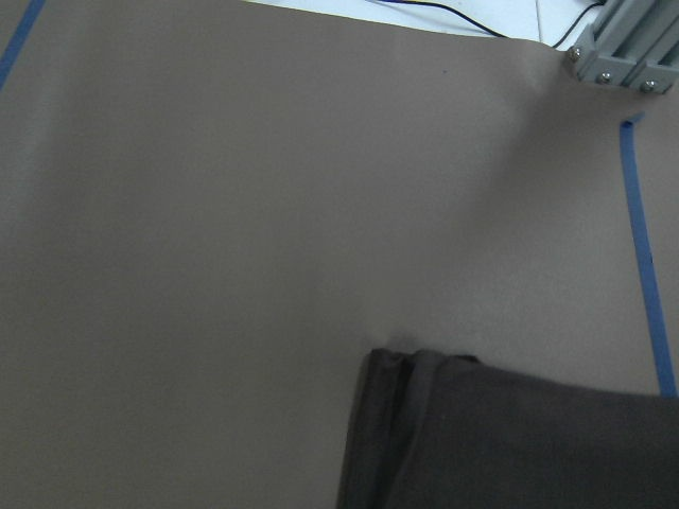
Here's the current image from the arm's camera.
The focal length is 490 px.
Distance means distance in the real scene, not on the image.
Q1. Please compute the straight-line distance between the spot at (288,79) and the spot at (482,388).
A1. roughly 223 mm

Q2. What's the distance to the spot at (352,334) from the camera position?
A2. roughly 255 mm

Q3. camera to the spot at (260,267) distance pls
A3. roughly 265 mm

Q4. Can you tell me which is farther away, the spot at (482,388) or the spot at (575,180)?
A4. the spot at (575,180)

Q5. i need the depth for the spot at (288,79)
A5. roughly 321 mm

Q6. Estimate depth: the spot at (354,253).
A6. roughly 274 mm

